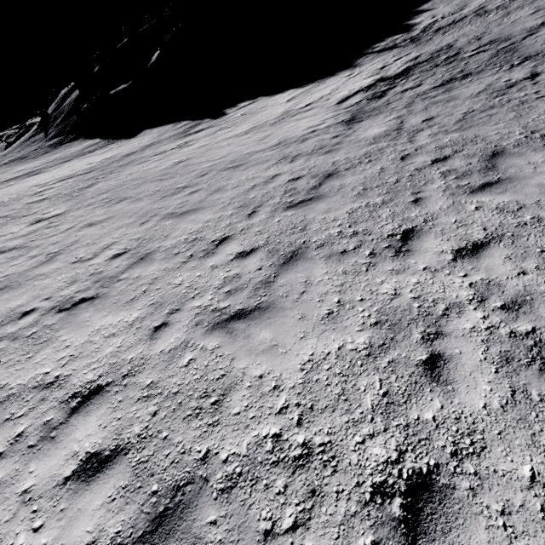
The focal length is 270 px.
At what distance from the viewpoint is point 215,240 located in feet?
22.7

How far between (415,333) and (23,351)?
687 cm

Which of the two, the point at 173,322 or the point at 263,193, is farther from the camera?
the point at 263,193

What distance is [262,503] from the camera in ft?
7.97

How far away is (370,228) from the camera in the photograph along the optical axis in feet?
18.5

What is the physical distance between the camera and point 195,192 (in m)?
10.5

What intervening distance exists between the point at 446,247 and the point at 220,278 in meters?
4.17

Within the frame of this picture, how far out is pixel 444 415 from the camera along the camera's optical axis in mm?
2646

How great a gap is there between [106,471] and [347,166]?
8.98 metres

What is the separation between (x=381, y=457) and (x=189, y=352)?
2.82 metres

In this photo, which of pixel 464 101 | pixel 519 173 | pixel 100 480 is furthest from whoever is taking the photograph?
pixel 464 101

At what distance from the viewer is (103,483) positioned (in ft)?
9.50

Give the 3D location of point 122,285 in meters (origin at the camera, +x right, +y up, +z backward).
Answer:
(-3.47, -0.30, -6.29)

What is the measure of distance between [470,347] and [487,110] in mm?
10122

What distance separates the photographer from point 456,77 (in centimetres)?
1328

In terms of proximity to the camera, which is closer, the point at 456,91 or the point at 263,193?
the point at 263,193

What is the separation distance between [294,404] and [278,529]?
1.07 metres

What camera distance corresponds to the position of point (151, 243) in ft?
25.6

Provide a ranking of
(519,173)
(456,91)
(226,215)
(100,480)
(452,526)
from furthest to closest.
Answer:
(456,91) > (226,215) > (519,173) > (100,480) > (452,526)

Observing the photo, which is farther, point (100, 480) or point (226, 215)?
point (226, 215)

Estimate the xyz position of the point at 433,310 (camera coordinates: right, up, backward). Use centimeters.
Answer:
(217, -51, -369)

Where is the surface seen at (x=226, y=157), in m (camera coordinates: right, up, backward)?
(-2.31, 5.85, -13.81)

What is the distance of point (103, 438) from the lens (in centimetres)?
330
